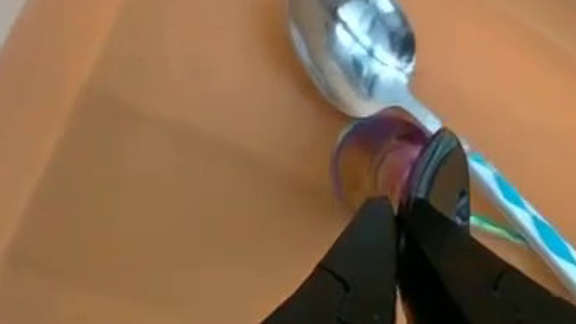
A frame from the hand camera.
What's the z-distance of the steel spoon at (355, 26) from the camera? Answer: 5.8 in.
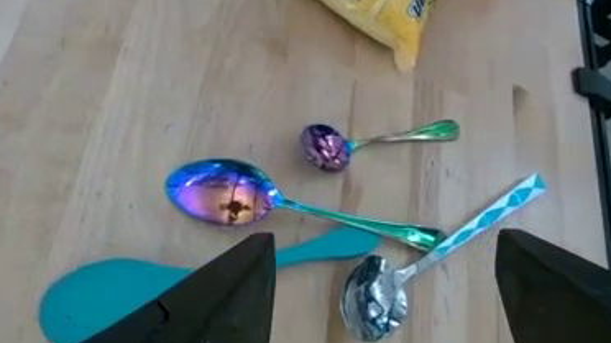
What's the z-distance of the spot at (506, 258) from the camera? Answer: 3.9 in.
